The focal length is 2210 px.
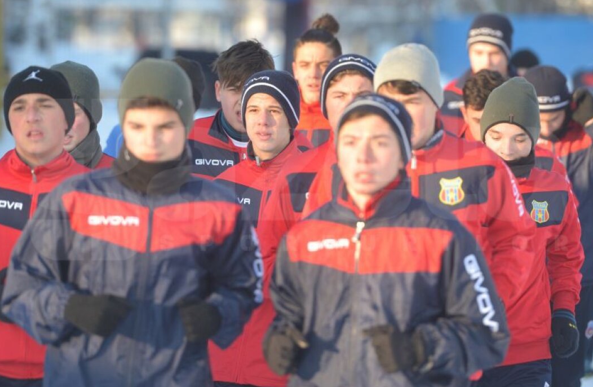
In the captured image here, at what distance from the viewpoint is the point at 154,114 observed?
7.31 m

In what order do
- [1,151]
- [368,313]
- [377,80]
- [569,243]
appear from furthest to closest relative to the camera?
1. [1,151]
2. [569,243]
3. [377,80]
4. [368,313]

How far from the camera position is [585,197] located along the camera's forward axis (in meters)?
13.5

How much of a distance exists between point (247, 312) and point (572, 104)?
6567mm

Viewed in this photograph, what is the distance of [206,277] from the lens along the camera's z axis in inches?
292

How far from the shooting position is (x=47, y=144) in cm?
863

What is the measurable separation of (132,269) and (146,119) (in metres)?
0.51

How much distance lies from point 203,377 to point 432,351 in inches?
37.4

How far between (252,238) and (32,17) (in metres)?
54.5

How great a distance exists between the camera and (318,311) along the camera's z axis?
23.4ft

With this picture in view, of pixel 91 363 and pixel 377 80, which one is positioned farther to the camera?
pixel 377 80

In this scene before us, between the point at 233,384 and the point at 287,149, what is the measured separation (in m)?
1.35

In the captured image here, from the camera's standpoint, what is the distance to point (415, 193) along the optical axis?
8656 mm

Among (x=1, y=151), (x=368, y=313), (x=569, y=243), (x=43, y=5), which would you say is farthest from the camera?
(x=43, y=5)

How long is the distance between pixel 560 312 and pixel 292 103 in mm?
1712

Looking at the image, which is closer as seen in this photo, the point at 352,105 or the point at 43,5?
the point at 352,105

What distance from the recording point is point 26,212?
8.60m

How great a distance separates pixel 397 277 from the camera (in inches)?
277

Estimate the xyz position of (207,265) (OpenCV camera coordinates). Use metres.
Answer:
(-0.30, 0.24, 7.42)

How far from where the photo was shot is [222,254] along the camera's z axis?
7.41 metres

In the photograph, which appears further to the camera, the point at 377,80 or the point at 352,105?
the point at 377,80

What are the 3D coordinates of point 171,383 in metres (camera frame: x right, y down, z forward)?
(-0.41, 0.62, 7.18)

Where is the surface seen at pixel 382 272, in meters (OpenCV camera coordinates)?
(0.27, 0.25, 7.05)
